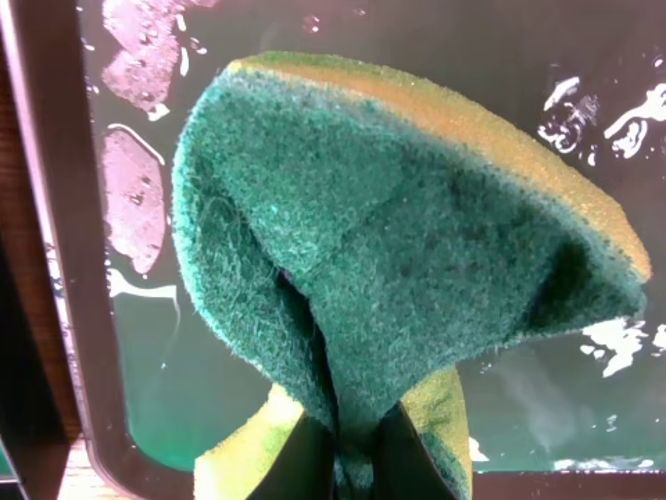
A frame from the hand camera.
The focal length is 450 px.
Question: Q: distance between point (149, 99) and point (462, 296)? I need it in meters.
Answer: 0.120

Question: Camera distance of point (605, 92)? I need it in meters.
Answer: 0.149

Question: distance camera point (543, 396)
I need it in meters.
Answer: 0.224

